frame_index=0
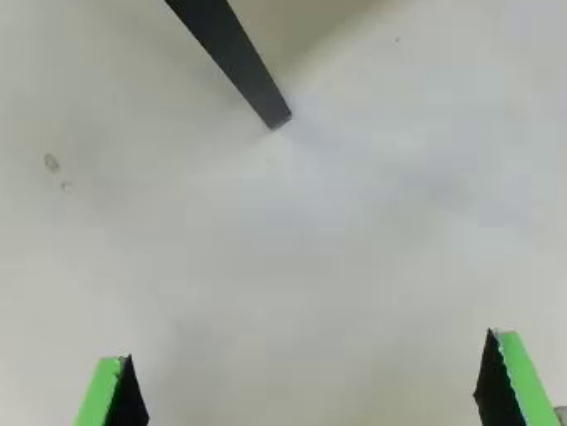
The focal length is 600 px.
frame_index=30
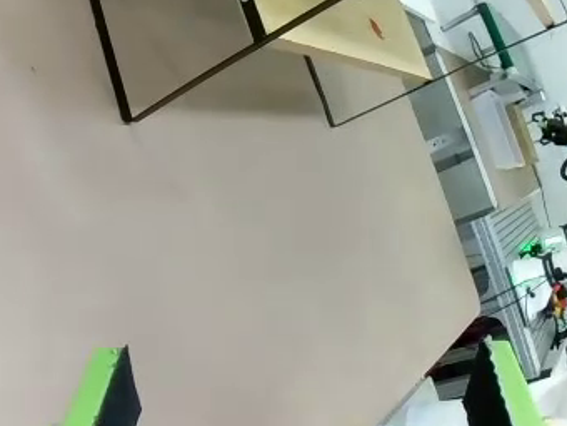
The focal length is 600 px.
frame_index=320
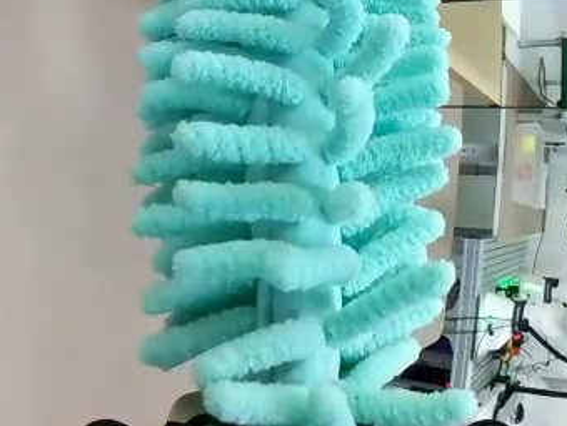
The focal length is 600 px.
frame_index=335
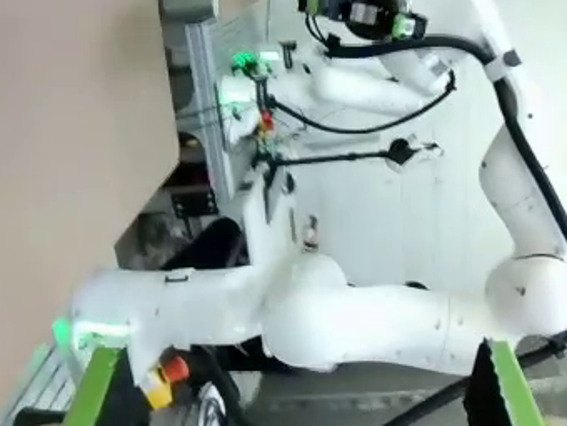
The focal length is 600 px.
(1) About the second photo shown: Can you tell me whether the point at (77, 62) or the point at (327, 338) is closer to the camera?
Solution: the point at (77, 62)
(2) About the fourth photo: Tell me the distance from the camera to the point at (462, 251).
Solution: 348.6 cm
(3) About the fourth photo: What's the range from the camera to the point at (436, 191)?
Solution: 339.9 cm
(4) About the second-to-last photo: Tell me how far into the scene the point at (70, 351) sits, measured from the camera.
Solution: 39.4 cm
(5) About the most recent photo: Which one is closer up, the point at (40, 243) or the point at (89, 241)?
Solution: the point at (40, 243)
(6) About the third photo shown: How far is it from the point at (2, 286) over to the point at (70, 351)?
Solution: 7.6 cm
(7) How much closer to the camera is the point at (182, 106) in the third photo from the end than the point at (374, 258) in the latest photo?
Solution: 297.1 cm
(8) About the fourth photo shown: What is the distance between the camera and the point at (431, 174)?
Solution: 337.0 cm
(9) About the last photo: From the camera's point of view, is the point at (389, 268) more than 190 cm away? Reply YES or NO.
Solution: YES
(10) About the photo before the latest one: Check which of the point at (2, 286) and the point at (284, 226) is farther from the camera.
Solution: the point at (2, 286)
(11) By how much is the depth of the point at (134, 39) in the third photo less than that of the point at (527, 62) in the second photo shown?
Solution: 302.6 cm
